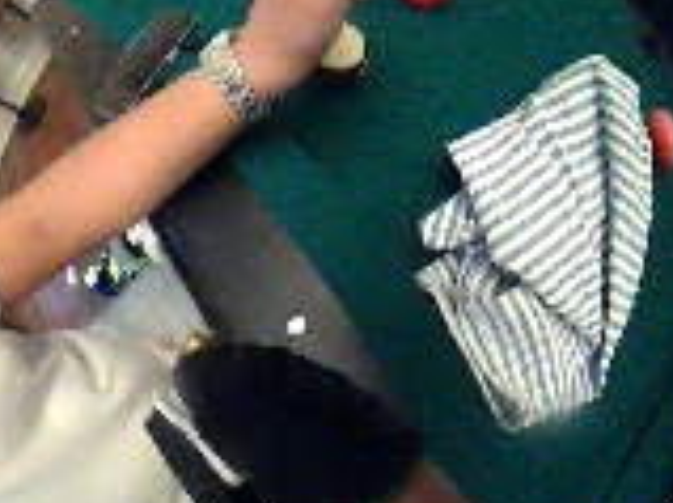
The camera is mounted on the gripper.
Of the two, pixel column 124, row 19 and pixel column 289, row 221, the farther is pixel column 124, row 19.
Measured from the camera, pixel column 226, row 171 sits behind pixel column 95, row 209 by 6 centimeters.
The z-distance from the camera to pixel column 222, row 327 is 25 centimeters.
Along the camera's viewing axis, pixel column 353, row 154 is 29 centimeters out.
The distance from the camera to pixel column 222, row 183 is 28 centimeters.
